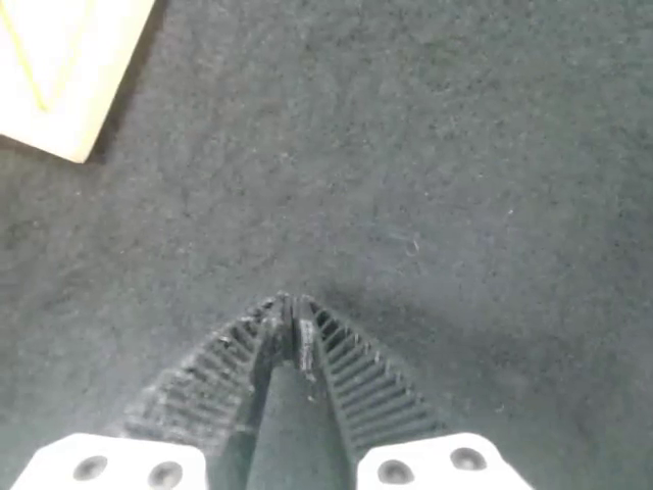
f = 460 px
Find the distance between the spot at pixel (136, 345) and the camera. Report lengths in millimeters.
Estimated at 134 mm.
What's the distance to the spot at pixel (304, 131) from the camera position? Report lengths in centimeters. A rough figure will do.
About 14 cm from the camera.
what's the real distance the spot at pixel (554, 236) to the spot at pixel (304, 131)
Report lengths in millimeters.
I get 81 mm.
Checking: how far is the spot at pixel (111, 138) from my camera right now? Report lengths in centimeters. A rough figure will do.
14 cm or so.
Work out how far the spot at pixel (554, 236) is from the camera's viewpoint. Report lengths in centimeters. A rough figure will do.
Roughly 14 cm.
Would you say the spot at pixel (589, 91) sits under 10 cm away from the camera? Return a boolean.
false
